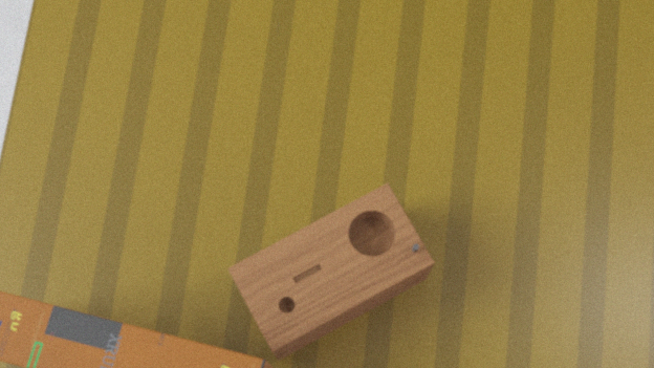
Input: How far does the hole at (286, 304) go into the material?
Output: 1.0 centimetres
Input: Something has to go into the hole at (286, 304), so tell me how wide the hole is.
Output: 1.1 centimetres
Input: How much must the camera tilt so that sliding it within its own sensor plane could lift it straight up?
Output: 74°
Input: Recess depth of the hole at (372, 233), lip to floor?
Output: 1.9 centimetres
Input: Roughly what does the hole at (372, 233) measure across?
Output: 3.2 centimetres
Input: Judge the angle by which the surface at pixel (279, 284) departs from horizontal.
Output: 0°
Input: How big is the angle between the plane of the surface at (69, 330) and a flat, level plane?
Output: 0°
